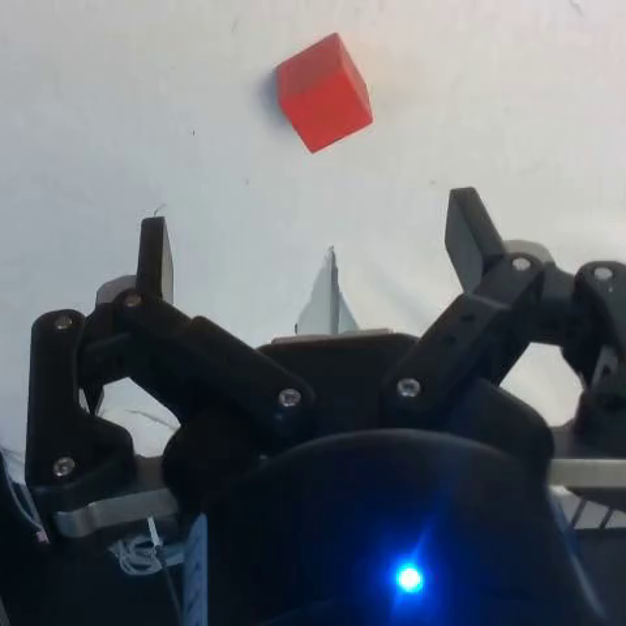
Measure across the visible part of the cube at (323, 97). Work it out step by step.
Real size ≈ 6.6 cm
Edges: (298, 52), (345, 137)
Size in the image = sqrt((345 - 298)^2 + (137 - 52)^2) = 97 px
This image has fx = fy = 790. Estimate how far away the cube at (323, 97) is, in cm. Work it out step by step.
Distance from the camera = focal length * real size / size in the image = 790 * 6.6 / 97 = 53.8 cm
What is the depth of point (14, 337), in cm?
79.0
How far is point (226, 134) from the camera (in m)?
0.607
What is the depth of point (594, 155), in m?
0.616
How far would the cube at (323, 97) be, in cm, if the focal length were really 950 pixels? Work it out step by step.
Distance from the camera = focal length * real size / size in the image = 950 * 6.6 / 97 = 64.6 cm
